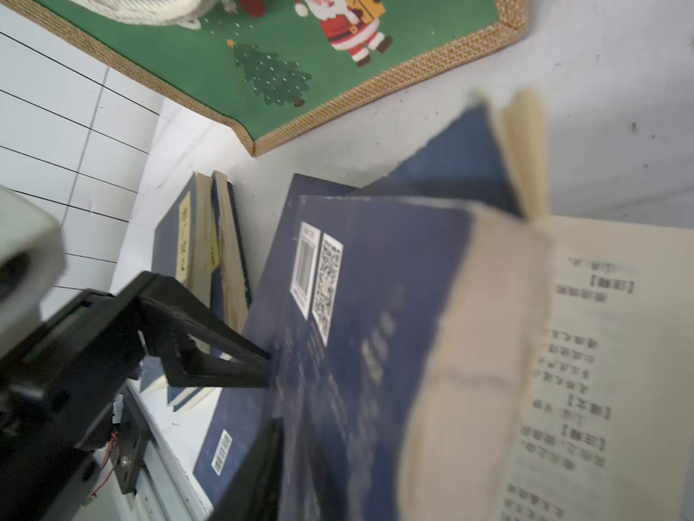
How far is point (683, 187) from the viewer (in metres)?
0.117

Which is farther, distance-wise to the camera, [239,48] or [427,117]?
[239,48]

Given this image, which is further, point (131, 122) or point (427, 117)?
point (131, 122)

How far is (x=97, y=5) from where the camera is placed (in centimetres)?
16.6

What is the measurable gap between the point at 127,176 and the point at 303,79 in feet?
1.913

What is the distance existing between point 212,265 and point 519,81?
0.872 feet

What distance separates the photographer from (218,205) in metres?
0.311

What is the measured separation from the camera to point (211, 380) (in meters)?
0.182

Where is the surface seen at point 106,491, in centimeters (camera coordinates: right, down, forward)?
(-30.6, 27.3, 40.0)

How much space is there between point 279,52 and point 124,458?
42.5 cm

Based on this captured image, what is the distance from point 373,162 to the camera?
0.217 m

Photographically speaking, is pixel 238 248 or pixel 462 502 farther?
pixel 238 248

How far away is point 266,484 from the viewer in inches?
2.81

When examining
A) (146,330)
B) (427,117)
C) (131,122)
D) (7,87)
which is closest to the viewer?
(146,330)

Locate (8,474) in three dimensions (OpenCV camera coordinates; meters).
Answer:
(-0.129, 0.076, 0.118)

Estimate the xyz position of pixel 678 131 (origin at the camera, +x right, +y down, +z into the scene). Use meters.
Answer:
(0.120, -0.044, 0.121)

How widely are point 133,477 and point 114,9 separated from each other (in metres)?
0.412

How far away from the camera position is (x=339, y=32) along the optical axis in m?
0.190

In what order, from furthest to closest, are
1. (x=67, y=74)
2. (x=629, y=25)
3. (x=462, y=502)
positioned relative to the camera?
(x=67, y=74) > (x=629, y=25) > (x=462, y=502)

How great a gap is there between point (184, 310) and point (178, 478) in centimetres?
23.4

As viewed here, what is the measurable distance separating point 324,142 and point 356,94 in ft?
0.147

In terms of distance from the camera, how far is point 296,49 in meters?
0.209

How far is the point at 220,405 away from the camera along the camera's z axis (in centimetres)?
22.0
